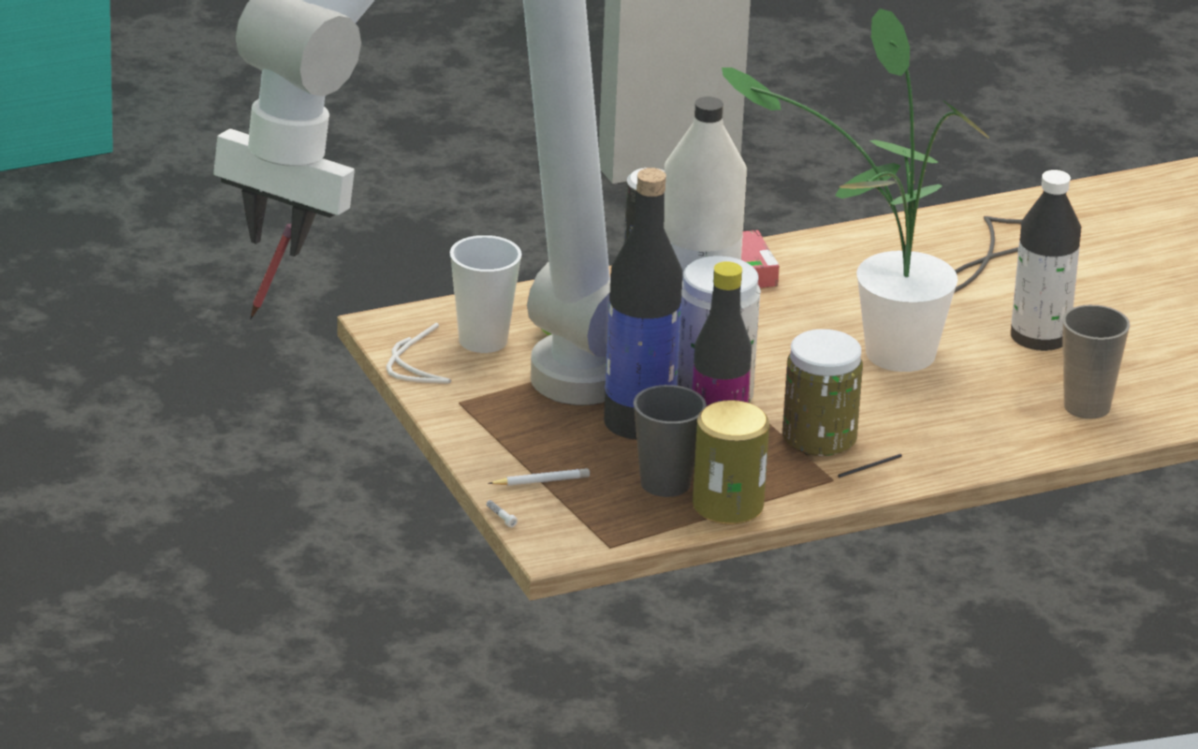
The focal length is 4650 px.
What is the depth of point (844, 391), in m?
4.88
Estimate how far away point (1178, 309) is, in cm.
522.1
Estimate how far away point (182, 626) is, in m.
6.06
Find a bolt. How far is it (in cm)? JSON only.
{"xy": [503, 514], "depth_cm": 479.5}
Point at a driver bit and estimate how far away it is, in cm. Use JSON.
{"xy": [869, 465], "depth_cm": 491.3}
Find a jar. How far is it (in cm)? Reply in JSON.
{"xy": [823, 392], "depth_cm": 487.9}
